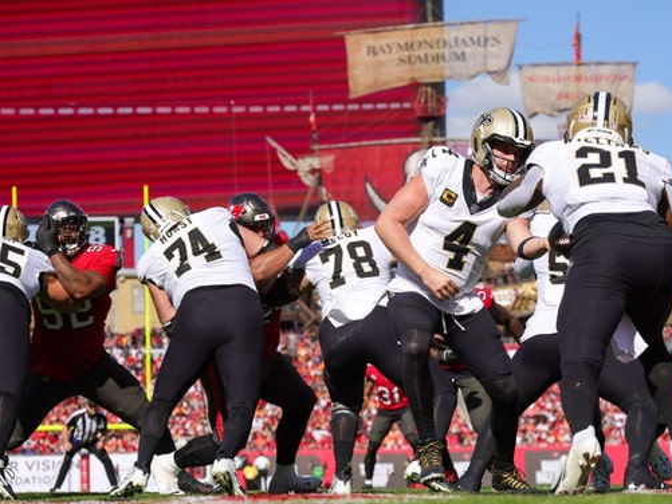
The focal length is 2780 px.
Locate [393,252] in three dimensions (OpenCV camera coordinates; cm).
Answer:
(34, 0, 1655)

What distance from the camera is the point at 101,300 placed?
20.2 m

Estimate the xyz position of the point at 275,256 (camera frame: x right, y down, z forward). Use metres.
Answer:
(-0.40, 0.03, 18.41)

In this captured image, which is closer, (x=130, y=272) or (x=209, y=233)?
(x=209, y=233)

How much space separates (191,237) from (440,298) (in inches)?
87.1

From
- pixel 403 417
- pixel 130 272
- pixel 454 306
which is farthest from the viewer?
pixel 130 272

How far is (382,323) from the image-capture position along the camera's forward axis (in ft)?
64.8

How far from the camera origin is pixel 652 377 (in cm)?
1597

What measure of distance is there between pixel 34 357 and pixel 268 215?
2013 mm

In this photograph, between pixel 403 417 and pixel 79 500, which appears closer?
pixel 79 500

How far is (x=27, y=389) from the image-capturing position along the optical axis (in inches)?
787

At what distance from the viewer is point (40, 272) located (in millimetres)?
18549

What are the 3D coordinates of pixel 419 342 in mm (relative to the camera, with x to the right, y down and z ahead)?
(498, 543, 16656)

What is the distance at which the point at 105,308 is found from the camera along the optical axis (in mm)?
20393

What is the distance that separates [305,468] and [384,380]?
14762mm

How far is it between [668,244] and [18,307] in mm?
5579

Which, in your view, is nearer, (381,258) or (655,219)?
(655,219)

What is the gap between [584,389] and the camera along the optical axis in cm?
1334

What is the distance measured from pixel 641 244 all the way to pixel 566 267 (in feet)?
20.1

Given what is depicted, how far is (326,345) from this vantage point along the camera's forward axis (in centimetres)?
1994

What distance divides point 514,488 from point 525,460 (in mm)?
29044

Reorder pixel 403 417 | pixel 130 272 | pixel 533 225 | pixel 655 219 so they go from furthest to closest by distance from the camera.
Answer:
pixel 130 272
pixel 403 417
pixel 533 225
pixel 655 219

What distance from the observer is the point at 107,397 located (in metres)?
20.1
